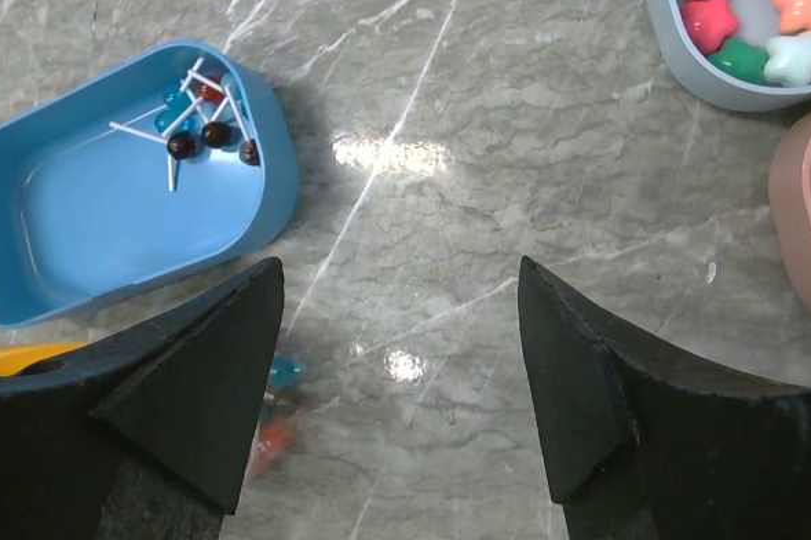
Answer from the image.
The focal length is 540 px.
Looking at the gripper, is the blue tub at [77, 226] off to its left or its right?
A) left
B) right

A

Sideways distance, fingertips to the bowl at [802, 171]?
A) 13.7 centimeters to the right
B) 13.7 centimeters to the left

A

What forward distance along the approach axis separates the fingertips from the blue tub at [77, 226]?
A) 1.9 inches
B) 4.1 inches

B

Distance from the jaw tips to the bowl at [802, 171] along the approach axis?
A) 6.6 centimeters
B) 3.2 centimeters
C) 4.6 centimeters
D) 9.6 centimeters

C

